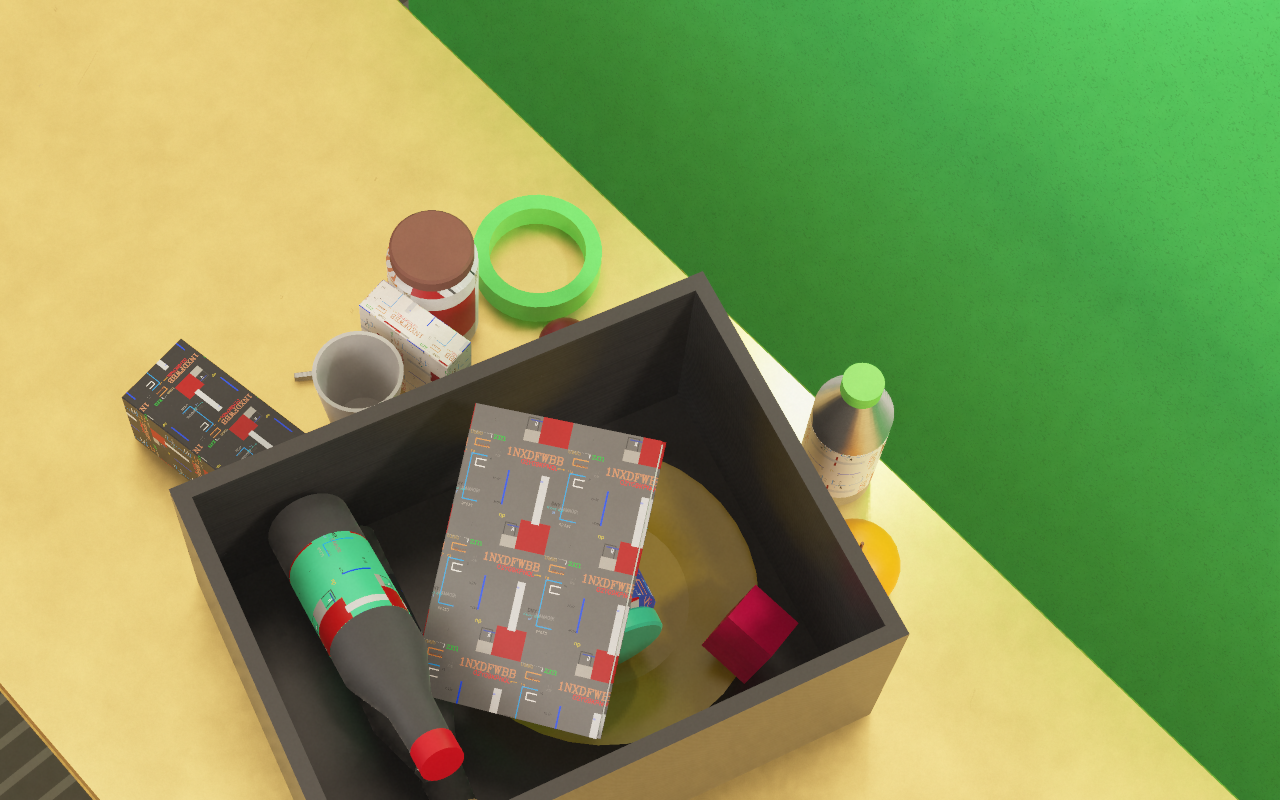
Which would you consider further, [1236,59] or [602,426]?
[602,426]

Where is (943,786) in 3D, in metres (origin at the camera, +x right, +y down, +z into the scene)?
(0.218, 0.277, 1.619)

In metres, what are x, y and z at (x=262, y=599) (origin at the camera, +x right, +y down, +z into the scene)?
(-0.275, 0.145, 1.645)

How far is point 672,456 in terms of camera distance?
1.716 metres

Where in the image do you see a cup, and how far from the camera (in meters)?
[356,373], 1.691 meters

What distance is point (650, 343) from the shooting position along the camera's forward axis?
1.632 metres

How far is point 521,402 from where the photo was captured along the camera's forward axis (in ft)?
5.298

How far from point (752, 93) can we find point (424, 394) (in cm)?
68.3

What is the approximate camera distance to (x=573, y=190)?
71.52 inches

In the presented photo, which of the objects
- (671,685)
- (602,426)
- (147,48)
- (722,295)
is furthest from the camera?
(722,295)

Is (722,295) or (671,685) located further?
(722,295)

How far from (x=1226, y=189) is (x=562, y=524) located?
1.828 feet

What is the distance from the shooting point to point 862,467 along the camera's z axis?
165.1 centimetres

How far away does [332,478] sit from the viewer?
1.576 metres

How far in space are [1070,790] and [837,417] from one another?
318mm

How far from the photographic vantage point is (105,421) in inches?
67.04

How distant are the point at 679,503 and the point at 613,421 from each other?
0.096 meters

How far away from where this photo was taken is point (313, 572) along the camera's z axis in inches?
59.77

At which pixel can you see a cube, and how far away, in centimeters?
[750,634], 157.0 centimeters
